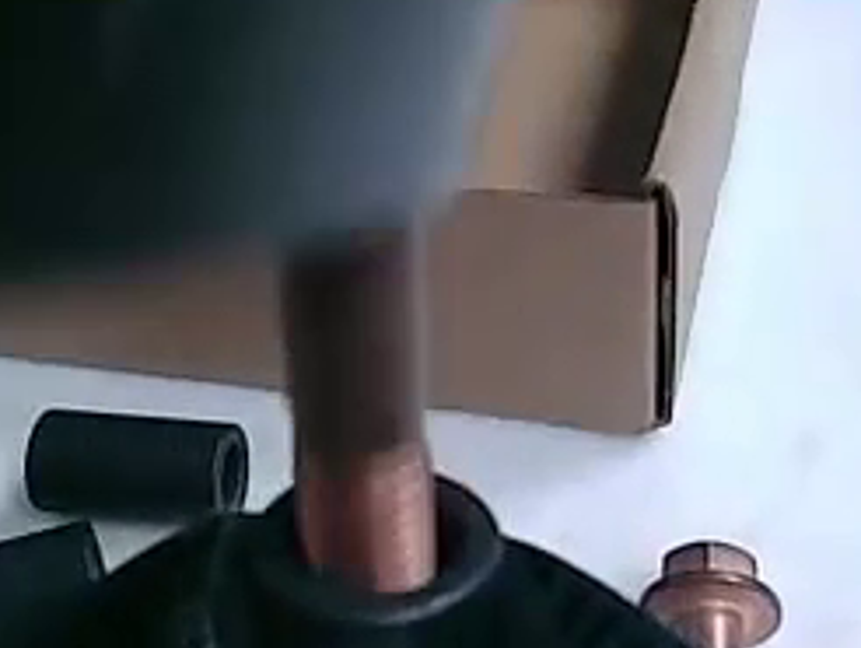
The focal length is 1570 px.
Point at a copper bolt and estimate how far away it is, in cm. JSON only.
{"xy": [712, 600], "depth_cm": 23.8}
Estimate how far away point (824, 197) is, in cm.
32.7
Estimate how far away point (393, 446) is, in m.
0.118
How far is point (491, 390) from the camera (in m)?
0.274
